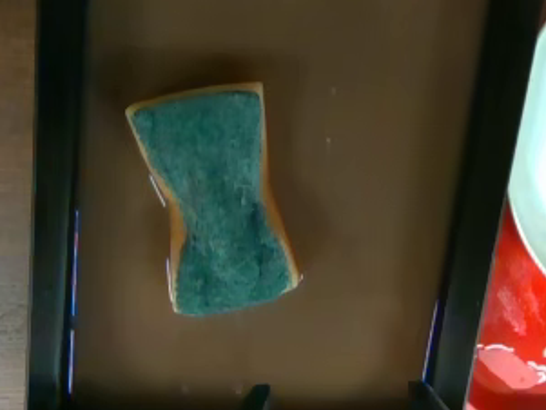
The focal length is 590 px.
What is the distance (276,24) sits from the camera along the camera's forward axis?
10.09 inches

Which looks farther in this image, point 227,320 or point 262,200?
point 227,320

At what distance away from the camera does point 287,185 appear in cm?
27.2

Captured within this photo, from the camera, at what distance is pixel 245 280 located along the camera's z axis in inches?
9.91

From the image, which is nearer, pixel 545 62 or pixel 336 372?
pixel 545 62

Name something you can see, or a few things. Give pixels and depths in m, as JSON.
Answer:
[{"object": "sponge", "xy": [213, 200], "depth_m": 0.245}]

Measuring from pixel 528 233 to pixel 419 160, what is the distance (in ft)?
0.215

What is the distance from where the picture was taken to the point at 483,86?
0.855 feet

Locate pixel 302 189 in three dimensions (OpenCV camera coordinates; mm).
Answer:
(14, -7, 272)

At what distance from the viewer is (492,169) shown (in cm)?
25.1

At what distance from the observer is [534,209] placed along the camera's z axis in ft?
0.909

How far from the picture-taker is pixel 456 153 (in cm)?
27.1

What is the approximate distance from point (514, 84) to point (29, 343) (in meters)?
0.224

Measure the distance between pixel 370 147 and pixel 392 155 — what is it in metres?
0.011

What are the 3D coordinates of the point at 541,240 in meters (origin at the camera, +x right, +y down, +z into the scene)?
(0.134, 0.018, 0.279)

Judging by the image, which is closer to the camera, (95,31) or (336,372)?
(95,31)

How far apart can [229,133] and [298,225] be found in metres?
0.061

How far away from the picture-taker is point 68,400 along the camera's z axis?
0.282 m
